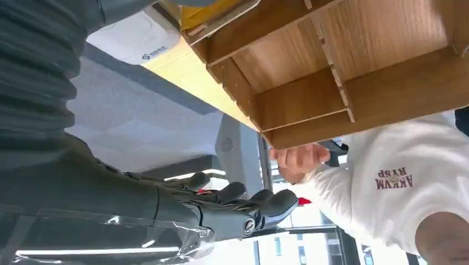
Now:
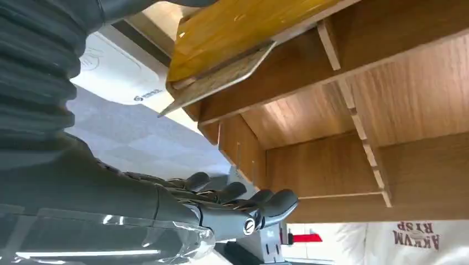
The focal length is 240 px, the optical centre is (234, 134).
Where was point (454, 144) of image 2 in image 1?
[396, 70]
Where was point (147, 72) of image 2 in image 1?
[157, 28]
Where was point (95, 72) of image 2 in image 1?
[112, 31]
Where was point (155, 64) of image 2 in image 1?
[162, 22]
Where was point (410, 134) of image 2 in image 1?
[366, 66]
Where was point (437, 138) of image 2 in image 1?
[385, 68]
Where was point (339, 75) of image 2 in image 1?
[311, 12]
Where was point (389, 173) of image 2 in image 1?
[352, 98]
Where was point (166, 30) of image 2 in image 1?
out of view
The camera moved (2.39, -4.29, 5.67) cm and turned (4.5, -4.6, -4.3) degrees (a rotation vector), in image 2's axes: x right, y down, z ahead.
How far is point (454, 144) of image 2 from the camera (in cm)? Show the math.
In image 1: (396, 70)
Lens distortion: small
With the camera's turn undone = (396, 70) rotated by (-4.5, 4.6, 4.3) degrees = (427, 100)
Parallax in y = 100 − 144 = -44 px
Pixels from centre = 100 − 134 = -34 px
Depth = (focal length × move down − pixels from centre × move ahead) ÷ parallax = (240 × (-4.29) − (-34) × 5.67) ÷ (-44) = (-1029.6 − (-192.78)) ÷ (-44) = -836.82 ÷ (-44) = 19.0 cm
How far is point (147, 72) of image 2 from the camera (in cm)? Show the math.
In image 1: (157, 28)
Lens distortion: small
With the camera's turn undone = (157, 28) rotated by (-4.5, 4.6, 4.3) degrees = (187, 47)
Parallax in x = 187 − 147 = 40 px
Pixels from centre = 187 − 234 = -47 px
Depth = (focal length × move right − pixels from centre × move ahead) ÷ parallax = (240 × 2.39 − (-47) × 5.67) ÷ 40 = (573.6 − (-266.49)) ÷ 40 = 840.09 ÷ 40 = 21.0 cm
